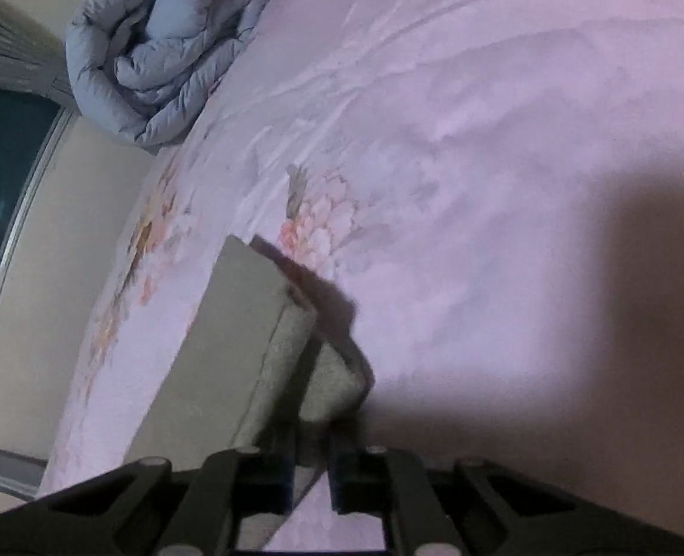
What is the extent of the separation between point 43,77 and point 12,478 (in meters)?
1.704

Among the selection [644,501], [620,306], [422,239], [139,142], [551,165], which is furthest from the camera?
[139,142]

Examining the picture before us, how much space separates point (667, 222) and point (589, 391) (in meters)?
0.049

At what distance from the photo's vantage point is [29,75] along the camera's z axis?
1.216 m

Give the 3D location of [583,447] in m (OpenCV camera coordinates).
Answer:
(0.060, 0.039, 0.089)

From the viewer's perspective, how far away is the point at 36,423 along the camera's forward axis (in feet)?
5.072

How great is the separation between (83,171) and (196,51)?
1093 mm

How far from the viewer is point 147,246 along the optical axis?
0.624 meters

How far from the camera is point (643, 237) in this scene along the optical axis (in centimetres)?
9.5

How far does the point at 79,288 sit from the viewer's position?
156.5 centimetres

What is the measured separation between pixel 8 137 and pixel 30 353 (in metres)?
0.935

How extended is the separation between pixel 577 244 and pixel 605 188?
0.78 inches

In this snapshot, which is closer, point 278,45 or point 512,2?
point 512,2

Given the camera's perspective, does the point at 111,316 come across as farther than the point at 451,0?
Yes

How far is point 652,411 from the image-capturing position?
0.259ft

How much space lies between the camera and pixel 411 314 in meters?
0.149

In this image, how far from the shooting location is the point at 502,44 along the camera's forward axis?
16.6cm

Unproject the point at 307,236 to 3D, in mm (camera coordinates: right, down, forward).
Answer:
(-17, -21, 219)

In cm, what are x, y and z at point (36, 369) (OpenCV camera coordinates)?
(-131.5, 36.0, 152.1)

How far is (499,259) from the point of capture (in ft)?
0.430

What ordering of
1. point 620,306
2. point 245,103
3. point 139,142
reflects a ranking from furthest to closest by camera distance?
point 139,142
point 245,103
point 620,306

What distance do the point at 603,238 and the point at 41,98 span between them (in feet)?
6.451

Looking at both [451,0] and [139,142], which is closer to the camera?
[451,0]
